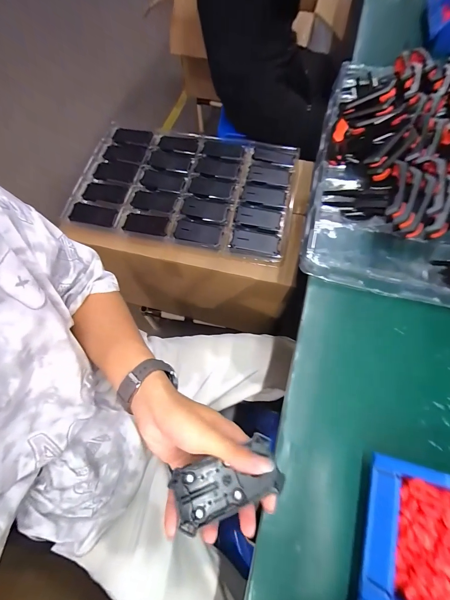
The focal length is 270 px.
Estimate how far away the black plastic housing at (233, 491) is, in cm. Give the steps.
Opposite edges: (178, 523), (284, 476)
Physical size ≈ 11.2 cm
Size in pixels = √((284 − 178)² + (523 − 476)²) = 116 px
Depth = focal length × physical size ÷ size in pixels = 270 × 11.2 ÷ 116 = 26.1 cm
